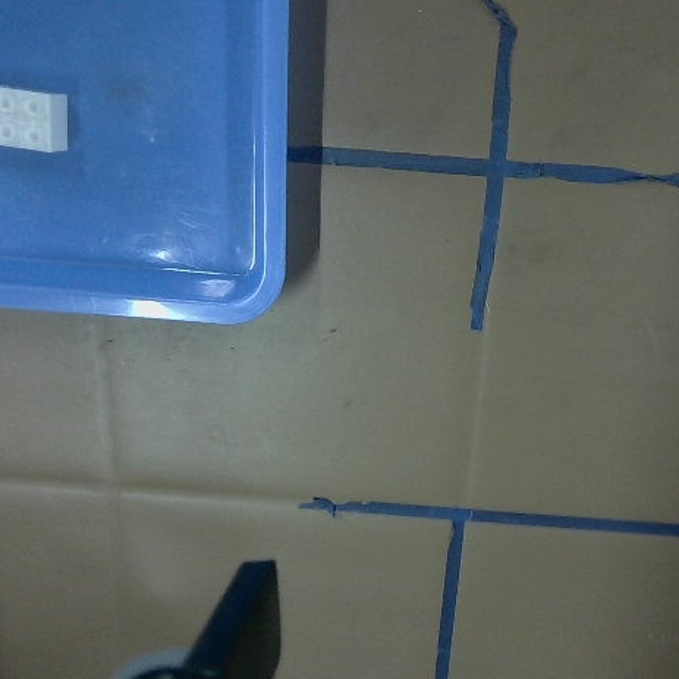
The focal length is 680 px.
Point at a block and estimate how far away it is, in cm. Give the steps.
Pixel: (12, 119)
Edges: (9, 146), (16, 89)
Apparent size = sqrt((16 - 9)^2 + (146 - 89)^2) = 57 px
Physical size ≈ 3.2 cm
Distance from the camera = focal length * physical size / apparent size = 680 * 3.2 / 57 = 38.2 cm
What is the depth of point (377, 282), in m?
0.43
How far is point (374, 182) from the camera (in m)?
0.41
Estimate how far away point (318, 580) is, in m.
0.50
